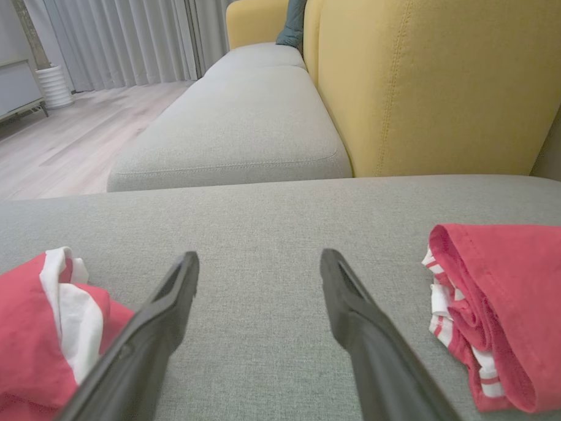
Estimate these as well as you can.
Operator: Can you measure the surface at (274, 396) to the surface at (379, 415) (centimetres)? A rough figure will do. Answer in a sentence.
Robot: The direct distance between the surface at (274, 396) and the surface at (379, 415) works out to 17cm.
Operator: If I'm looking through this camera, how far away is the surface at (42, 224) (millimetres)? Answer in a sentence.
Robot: The camera is separated from the surface at (42, 224) by 408mm.
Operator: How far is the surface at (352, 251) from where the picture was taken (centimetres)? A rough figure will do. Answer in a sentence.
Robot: The surface at (352, 251) appears at a camera distance of 32cm.
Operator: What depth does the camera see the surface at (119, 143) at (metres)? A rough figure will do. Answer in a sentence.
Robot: Looking through the camera, the surface at (119, 143) is about 1.89m away.
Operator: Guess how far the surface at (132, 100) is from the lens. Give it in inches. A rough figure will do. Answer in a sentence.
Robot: Measured from the camera, the surface at (132, 100) is 115in away.
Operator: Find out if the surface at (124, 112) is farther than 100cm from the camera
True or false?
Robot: true
